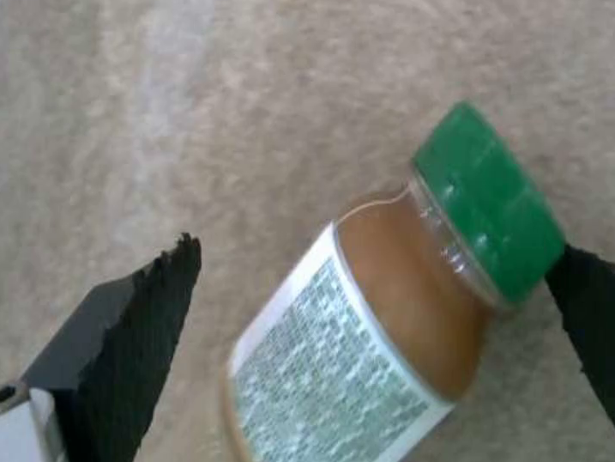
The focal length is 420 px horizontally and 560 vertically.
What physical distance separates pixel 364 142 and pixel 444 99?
0.031 meters

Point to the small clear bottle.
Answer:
(373, 348)

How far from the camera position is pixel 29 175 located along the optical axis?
0.295m

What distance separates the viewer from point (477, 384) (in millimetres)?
125

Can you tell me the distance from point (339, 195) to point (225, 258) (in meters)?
0.060

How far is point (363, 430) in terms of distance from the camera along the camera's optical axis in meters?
0.098

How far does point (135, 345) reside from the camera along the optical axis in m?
0.092

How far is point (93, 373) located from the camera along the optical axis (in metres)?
0.077

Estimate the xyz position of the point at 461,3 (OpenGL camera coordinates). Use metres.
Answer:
(0.052, 0.057, -0.138)

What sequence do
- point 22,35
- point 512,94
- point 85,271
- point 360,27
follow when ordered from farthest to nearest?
point 22,35 > point 85,271 > point 360,27 > point 512,94

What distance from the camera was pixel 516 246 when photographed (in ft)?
0.299

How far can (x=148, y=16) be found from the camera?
0.767 feet

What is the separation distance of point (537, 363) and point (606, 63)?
67 mm

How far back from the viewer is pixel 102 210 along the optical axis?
0.245 m

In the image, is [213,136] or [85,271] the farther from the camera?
[85,271]

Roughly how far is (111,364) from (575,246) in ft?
0.394

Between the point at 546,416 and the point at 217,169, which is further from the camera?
the point at 217,169

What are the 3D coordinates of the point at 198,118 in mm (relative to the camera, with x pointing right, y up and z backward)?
(-52, 40, -206)
